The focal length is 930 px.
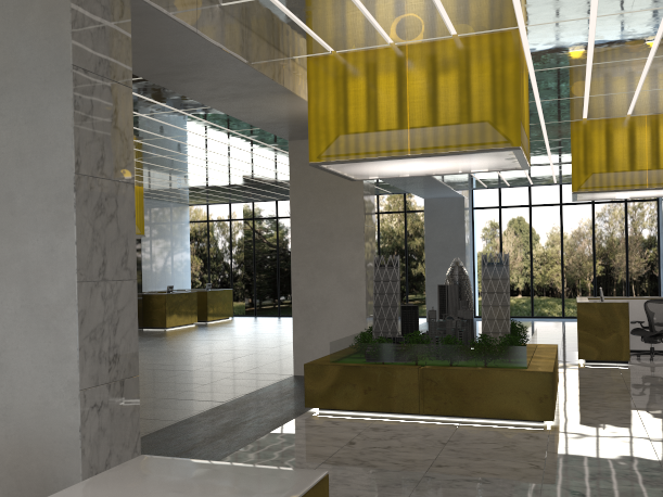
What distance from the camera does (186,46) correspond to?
12165 mm

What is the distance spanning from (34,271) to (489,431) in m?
8.60

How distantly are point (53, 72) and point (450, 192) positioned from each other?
109 ft

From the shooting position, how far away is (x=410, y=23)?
565 inches

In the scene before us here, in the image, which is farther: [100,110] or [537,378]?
[537,378]

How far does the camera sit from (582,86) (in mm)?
20761

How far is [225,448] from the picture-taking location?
12.8 meters

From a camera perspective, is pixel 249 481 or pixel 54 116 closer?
pixel 249 481

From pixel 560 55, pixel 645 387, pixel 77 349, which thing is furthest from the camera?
pixel 645 387

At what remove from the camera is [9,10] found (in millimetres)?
8439

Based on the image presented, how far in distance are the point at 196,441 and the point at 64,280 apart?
563cm

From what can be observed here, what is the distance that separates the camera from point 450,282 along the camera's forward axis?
19915 millimetres

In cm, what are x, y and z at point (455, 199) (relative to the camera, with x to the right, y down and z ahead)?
(498, -209, 4376)

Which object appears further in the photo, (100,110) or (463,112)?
(463,112)

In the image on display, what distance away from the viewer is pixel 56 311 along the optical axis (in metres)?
8.28

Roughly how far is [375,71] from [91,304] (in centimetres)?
842

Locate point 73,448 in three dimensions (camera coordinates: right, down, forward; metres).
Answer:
(-2.28, 1.84, 8.24)

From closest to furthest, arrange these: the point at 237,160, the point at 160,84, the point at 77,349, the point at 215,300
the point at 77,349, the point at 160,84, the point at 237,160, the point at 215,300

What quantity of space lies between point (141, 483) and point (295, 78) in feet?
37.8

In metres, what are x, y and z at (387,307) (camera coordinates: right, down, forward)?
(0.96, 1.09, 18.24)

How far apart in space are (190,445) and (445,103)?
658 cm

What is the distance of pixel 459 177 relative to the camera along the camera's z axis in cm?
4013

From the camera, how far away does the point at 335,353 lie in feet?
54.1
